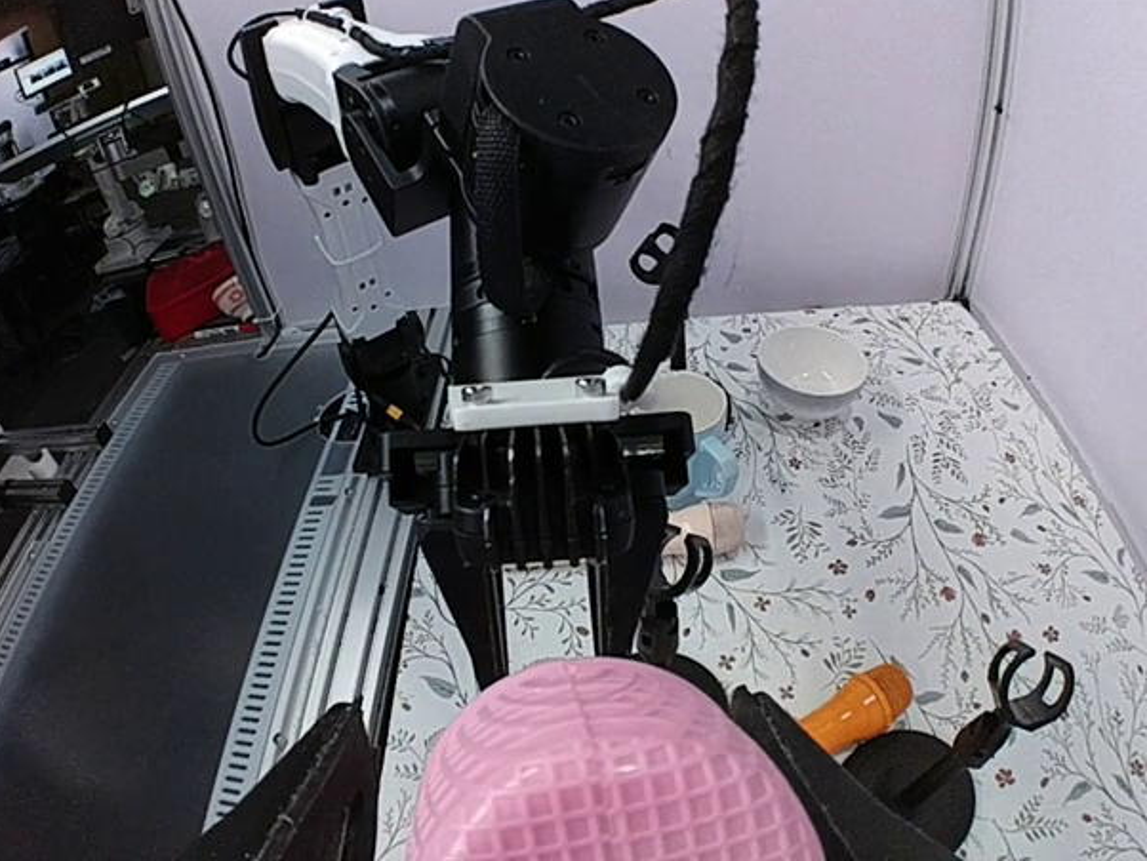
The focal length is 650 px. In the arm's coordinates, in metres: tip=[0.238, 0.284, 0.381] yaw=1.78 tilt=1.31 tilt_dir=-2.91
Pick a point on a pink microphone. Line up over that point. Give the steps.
Pink microphone: at (595, 757)
Where the gripper would land: (548, 731)
Offset right in the picture ~ 0.009 m
Offset up in the picture ~ -0.016 m
Picture right, in the arm's axes = (cos(yaw), sin(yaw)) = (cos(1.78), sin(1.78)) = (-0.208, 0.978)
Picture up, in the arm's axes = (-sin(yaw), cos(yaw)) = (-0.978, -0.208)
Move = offset right * picture right + offset up * picture up = 0.009 * (-0.208, 0.978) + (-0.016) * (-0.978, -0.208) = (0.014, 0.012) m
New position = tip + move = (0.238, 0.284) + (0.014, 0.012) = (0.252, 0.296) m
Length of the move = sqrt(0.014**2 + 0.012**2) = 0.018 m
Lined up before moving (within 0.02 m)? 0.018 < 0.02, so yes
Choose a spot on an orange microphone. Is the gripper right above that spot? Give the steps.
Orange microphone: at (873, 700)
Where the gripper would land: (548, 731)
Offset right in the picture ~ 0.194 m
Offset up in the picture ~ 0.113 m
Picture right, in the arm's axes = (cos(yaw), sin(yaw)) = (cos(1.78), sin(1.78)) = (-0.208, 0.978)
Picture up, in the arm's axes = (-sin(yaw), cos(yaw)) = (-0.978, -0.208)
Move = offset right * picture right + offset up * picture up = 0.194 * (-0.208, 0.978) + 0.113 * (-0.978, -0.208) = (-0.151, 0.166) m
New position = tip + move = (0.238, 0.284) + (-0.151, 0.166) = (0.087, 0.450) m
Length of the move = sqrt((-0.151)**2 + 0.166**2) = 0.224 m
Lined up (within 0.02 m)? 0.224 >= 0.02, so no
